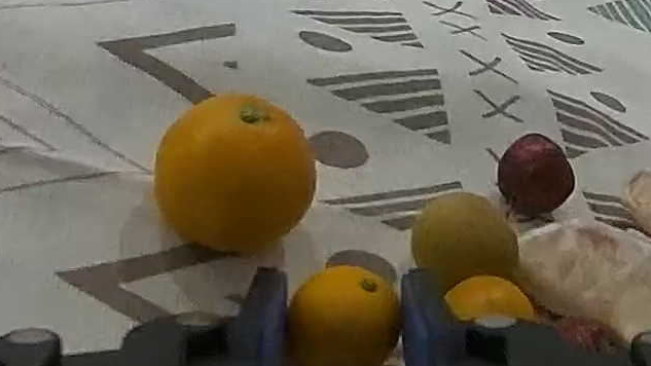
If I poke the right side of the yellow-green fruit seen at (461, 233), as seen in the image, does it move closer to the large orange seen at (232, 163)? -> yes
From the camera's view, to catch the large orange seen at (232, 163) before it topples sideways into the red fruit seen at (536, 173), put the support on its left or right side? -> right
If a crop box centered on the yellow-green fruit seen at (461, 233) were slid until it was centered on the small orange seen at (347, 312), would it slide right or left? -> left
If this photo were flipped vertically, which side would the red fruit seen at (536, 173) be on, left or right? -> right
